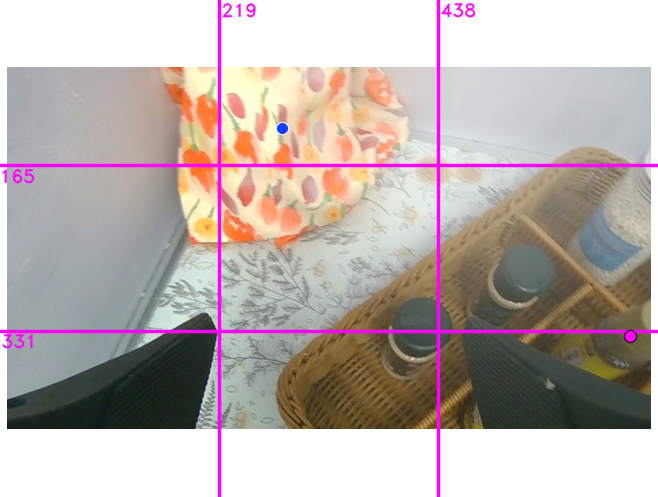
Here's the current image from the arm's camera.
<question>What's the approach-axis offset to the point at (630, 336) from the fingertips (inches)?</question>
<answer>Approx. 1.9 inches.</answer>
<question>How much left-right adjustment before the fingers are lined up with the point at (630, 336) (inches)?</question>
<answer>6.8 inches to the right.</answer>
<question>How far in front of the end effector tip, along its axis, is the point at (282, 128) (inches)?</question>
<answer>Approx. 10.6 inches.</answer>
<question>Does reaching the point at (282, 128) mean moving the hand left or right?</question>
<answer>Left.</answer>
